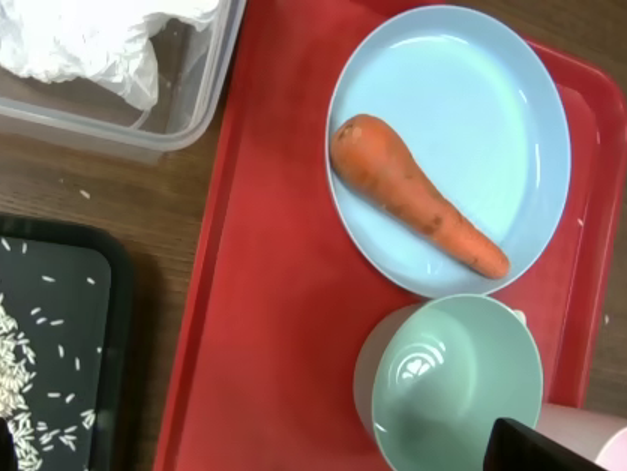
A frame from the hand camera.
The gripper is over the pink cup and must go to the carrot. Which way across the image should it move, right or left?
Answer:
left
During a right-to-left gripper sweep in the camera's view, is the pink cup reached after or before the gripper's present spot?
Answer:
before
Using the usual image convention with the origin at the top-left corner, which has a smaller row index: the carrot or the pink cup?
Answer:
the carrot
